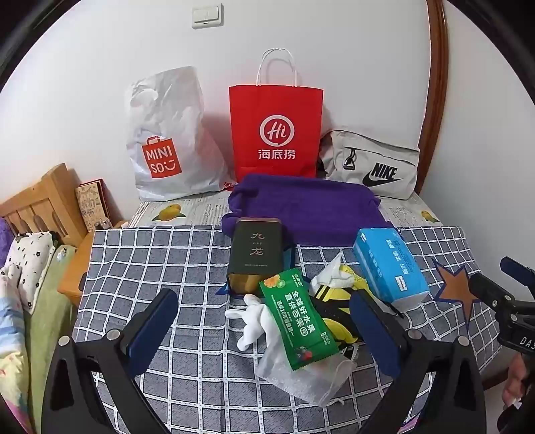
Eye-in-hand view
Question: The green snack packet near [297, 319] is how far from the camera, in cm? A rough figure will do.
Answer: About 22 centimeters.

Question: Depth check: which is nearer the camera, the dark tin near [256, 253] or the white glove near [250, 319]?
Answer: That would be the white glove.

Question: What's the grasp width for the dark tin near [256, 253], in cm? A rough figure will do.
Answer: About 8 centimeters, judging by the image.

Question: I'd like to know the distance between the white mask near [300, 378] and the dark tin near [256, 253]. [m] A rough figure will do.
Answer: 0.18 meters or so.

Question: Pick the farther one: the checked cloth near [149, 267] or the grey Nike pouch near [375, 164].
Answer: The grey Nike pouch.

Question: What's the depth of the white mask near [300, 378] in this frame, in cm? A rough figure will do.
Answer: Around 20 centimeters.

